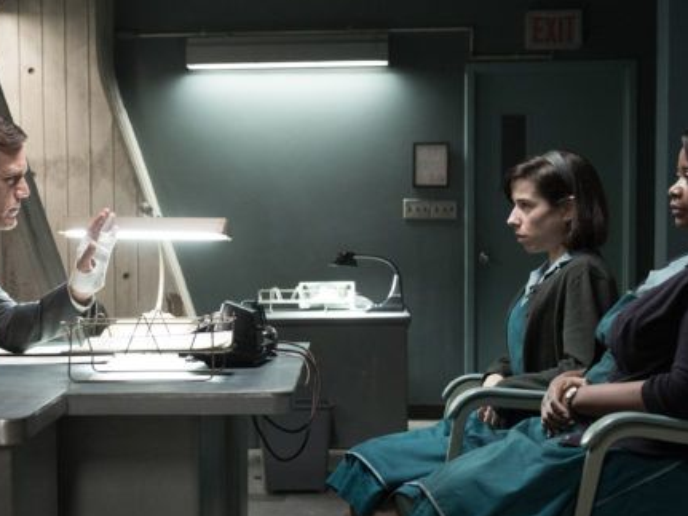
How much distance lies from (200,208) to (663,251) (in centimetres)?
318

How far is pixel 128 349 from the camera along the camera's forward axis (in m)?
3.34

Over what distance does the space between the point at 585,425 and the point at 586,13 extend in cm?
648

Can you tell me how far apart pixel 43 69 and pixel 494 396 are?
19.8 feet

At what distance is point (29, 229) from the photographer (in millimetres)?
5387

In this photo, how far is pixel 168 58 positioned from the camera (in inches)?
364

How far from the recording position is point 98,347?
11.2ft

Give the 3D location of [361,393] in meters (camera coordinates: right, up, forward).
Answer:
(0.08, -0.63, 6.40)

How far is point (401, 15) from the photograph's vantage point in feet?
30.2

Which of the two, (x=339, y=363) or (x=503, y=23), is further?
(x=503, y=23)

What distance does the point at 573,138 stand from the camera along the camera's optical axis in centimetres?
926

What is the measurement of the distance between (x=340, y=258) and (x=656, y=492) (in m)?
3.86

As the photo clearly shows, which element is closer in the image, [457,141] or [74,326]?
[74,326]

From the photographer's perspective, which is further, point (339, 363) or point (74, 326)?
point (339, 363)

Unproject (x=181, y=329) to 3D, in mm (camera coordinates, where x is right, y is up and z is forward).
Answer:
(-482, -212, 4059)

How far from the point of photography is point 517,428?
3199 mm

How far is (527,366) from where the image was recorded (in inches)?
146

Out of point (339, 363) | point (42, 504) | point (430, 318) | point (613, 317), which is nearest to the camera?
point (42, 504)

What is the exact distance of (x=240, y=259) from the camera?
9.23 m

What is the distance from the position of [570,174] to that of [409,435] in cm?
79

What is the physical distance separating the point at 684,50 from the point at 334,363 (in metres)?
2.61

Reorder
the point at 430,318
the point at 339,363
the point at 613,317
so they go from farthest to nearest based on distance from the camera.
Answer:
the point at 430,318 > the point at 339,363 > the point at 613,317

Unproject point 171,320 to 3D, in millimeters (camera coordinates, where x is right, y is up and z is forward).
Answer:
(-529, -190, 4210)
